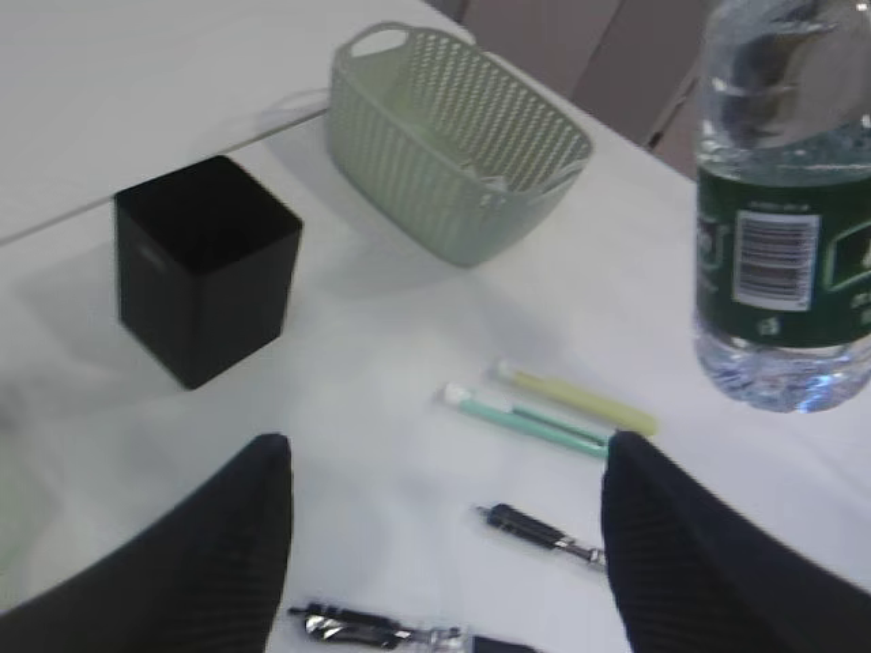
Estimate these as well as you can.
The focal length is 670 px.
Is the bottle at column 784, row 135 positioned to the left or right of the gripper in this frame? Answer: right
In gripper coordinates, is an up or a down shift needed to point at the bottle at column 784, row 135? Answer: up
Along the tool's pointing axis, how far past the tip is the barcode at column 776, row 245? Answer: 10.8 centimeters
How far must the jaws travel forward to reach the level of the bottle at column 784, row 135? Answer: 10.7 centimeters
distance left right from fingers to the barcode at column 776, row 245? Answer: right by 10.6 centimeters
